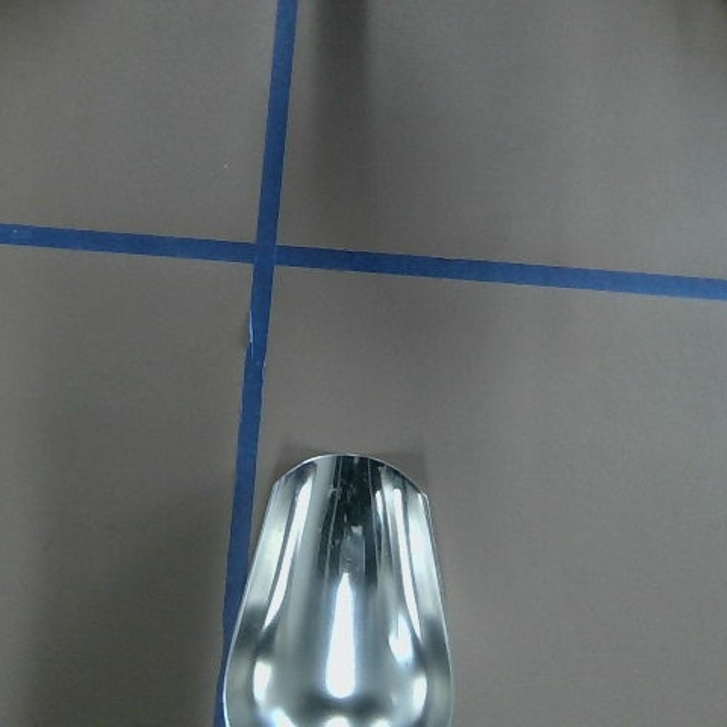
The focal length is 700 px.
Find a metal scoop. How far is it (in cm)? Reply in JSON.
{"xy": [341, 632], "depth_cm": 30.9}
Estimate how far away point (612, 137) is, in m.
0.34
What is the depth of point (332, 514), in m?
0.32
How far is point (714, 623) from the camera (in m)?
0.33
